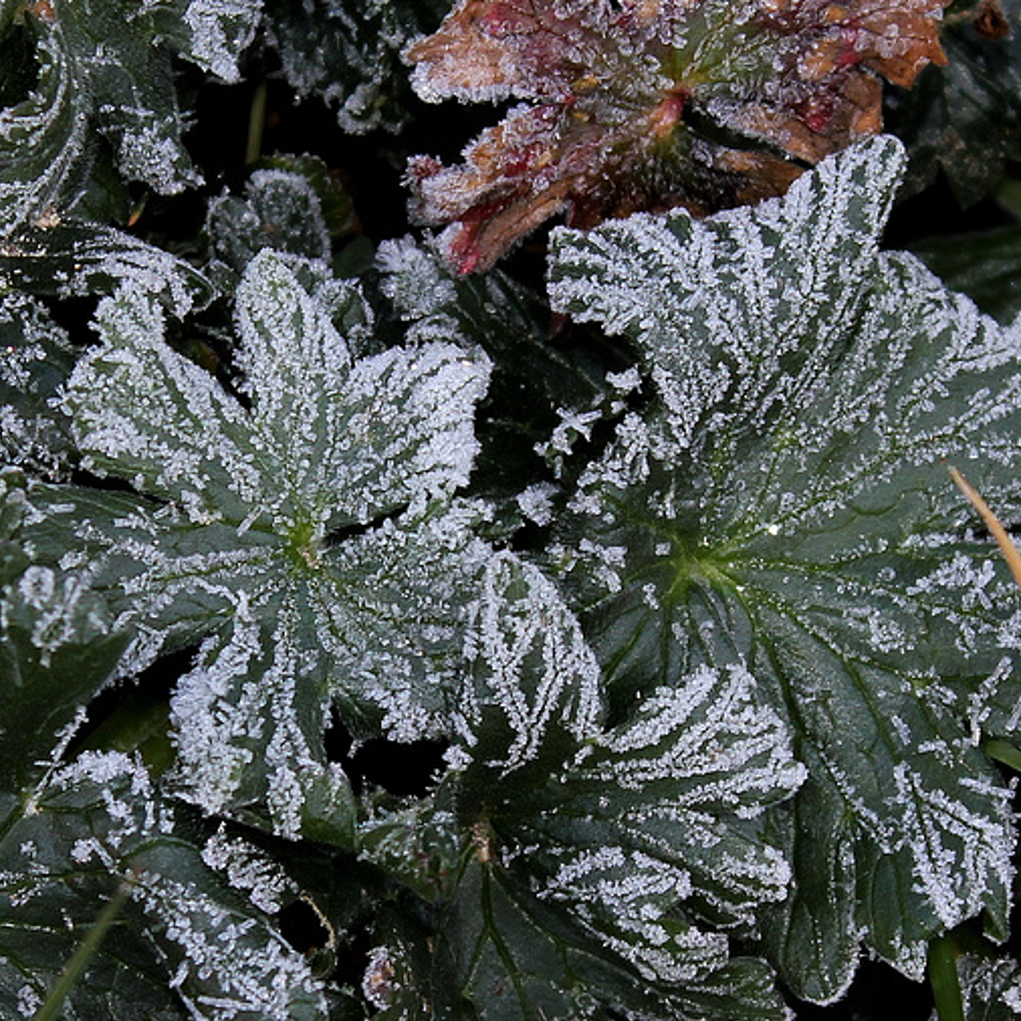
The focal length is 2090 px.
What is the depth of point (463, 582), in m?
0.199
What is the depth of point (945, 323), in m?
0.209
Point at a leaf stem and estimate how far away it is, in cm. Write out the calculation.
Pixel: (257, 122)
Edges: (251, 164), (265, 77)
Size in pixels = sqrt((265 - 251)^2 + (164 - 77)^2) = 88 px
True size: about 1.0 cm
Depth = focal length * true size / size in pixels = 2090 * 1.0 / 88 = 23.8 cm
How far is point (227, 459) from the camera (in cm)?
19.7
